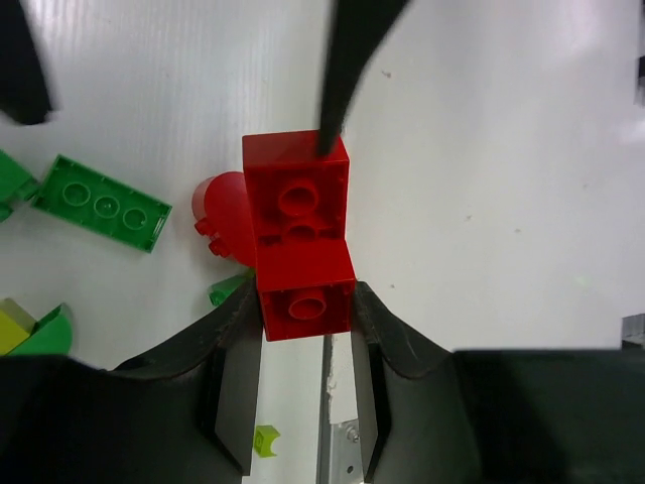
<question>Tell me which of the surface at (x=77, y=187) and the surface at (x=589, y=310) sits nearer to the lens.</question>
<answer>Between the surface at (x=589, y=310) and the surface at (x=77, y=187), the nearer to the camera turns out to be the surface at (x=77, y=187).</answer>
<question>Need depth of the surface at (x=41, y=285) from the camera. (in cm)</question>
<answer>The distance from the camera to the surface at (x=41, y=285) comes out to 21.6 cm.</answer>
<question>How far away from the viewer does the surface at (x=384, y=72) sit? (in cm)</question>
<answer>In this image, the depth of the surface at (x=384, y=72) is roughly 32.8 cm.</answer>
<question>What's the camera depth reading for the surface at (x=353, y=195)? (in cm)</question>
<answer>The surface at (x=353, y=195) lies at roughly 31.6 cm from the camera.</answer>
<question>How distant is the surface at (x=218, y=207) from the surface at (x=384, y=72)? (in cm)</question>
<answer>A straight line from the surface at (x=384, y=72) to the surface at (x=218, y=207) would be 18.9 cm long.</answer>
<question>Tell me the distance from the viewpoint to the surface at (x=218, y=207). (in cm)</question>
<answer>Along the camera's viewing axis, the surface at (x=218, y=207) is 23.5 cm out.</answer>
